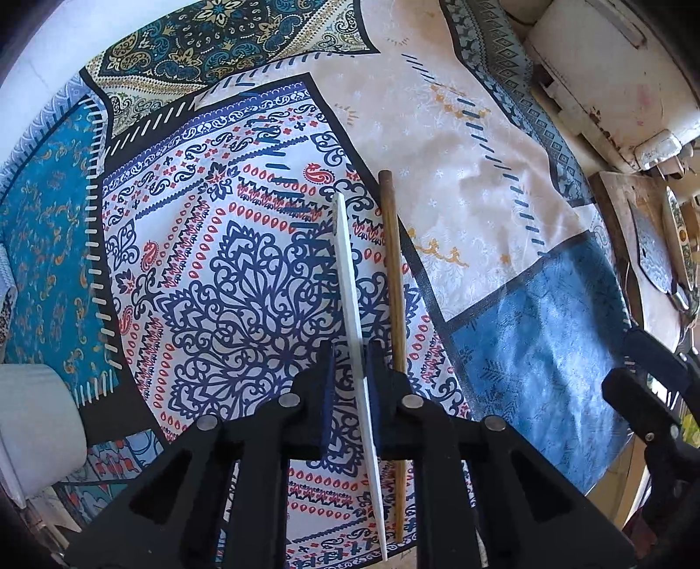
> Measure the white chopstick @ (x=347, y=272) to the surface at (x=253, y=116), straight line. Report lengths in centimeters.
11.9 cm
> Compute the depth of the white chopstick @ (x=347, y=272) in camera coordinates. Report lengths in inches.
4.9 in
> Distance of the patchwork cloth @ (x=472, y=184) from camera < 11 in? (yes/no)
yes
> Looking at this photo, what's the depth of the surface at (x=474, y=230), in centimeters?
14.7 cm
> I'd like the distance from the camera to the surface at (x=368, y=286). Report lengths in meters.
0.131 m
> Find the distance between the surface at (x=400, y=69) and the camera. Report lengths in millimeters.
166 mm
